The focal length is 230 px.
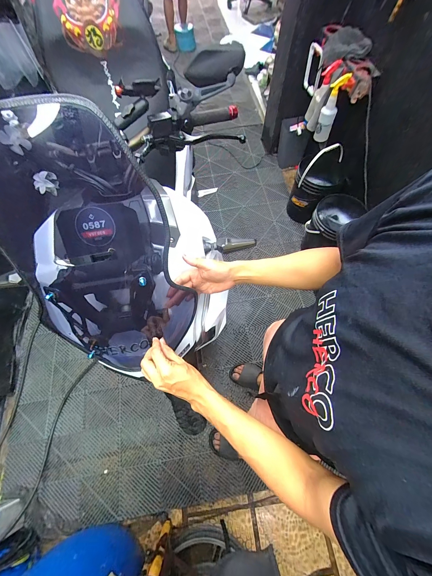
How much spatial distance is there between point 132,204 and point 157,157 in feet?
0.572

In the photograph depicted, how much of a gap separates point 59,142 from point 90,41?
1.298ft

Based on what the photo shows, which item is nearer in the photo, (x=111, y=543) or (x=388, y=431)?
(x=388, y=431)

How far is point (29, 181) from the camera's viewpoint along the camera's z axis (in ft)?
1.868

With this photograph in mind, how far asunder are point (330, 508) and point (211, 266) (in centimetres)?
38.9

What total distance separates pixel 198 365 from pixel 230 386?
8.47 inches

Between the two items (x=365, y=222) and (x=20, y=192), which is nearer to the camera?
(x=365, y=222)

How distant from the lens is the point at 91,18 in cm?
63.8

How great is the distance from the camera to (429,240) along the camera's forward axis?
0.207 m

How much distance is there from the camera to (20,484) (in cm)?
112.6

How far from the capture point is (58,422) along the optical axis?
1.244m

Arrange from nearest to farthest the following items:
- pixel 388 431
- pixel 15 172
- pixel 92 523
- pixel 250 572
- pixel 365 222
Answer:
pixel 388 431, pixel 365 222, pixel 250 572, pixel 15 172, pixel 92 523

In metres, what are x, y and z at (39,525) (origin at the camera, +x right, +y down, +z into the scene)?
(-0.789, 1.062, 1.035)

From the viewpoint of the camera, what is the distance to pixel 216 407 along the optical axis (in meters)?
0.413

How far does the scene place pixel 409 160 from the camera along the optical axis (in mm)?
1163

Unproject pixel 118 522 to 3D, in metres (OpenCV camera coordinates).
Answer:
(-0.451, 1.085, 1.071)

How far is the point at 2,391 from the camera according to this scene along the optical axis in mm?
1253

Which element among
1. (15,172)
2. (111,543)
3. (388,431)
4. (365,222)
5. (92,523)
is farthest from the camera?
(92,523)

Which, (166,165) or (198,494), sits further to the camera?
(198,494)

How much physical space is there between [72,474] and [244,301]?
4.179 feet

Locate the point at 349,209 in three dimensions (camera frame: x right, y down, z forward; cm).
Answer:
(82.0, -48.3, 142.0)

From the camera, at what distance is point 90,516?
3.521ft

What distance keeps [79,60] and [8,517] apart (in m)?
1.782
